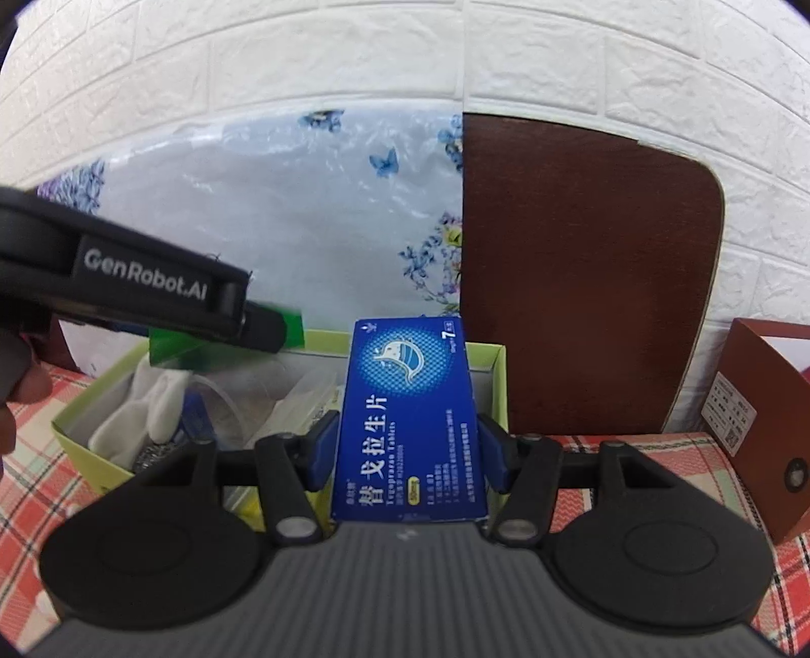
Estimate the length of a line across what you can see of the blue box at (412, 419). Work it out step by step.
Real size ≈ 4.5 cm
Edge pixels: (341, 421), (476, 418)
Size in pixels = √((476 − 341)² + (421 − 418)²) = 135 px
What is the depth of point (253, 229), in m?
0.256
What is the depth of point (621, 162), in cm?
20.8
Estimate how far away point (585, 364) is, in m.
0.272
